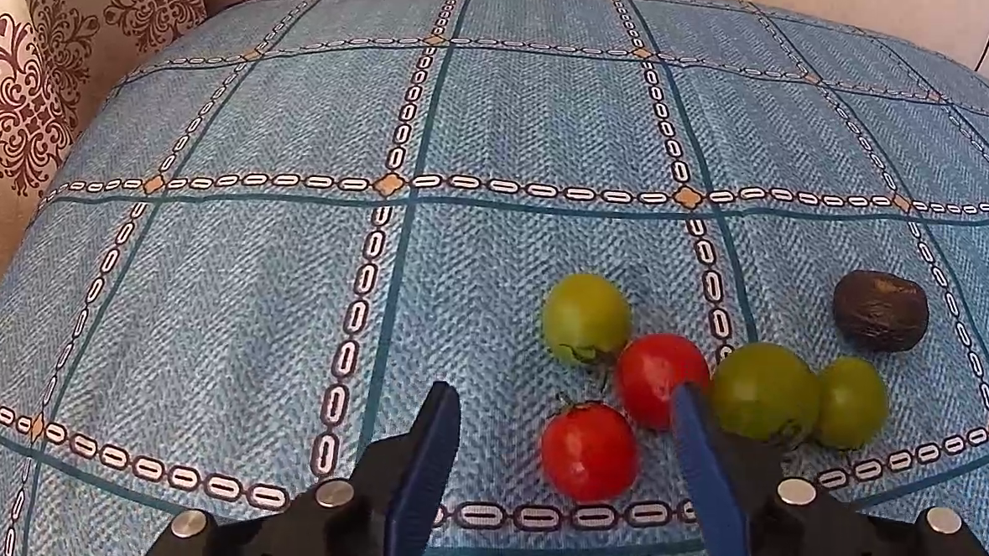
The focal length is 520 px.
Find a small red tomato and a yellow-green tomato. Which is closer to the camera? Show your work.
Small red tomato: pixel (588, 448), depth ≈ 12.6 cm
Yellow-green tomato: pixel (588, 315), depth ≈ 15.3 cm
Depths: 12.6 < 15.3
Answer: small red tomato
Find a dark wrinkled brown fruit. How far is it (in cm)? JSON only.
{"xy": [882, 311], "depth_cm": 16.1}
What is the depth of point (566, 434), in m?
0.13
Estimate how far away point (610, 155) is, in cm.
23.4
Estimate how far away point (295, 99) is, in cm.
24.0
